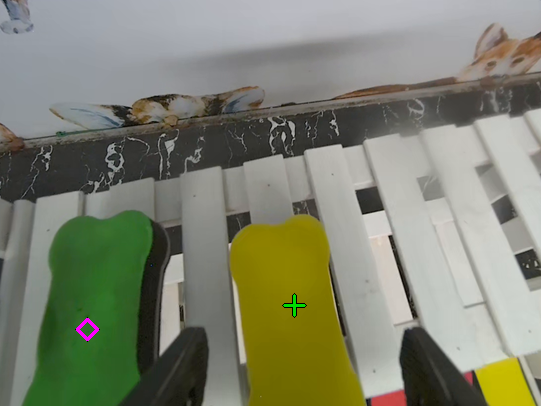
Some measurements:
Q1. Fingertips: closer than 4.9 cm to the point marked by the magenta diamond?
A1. nope

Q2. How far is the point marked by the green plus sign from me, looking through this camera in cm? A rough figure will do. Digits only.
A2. 11

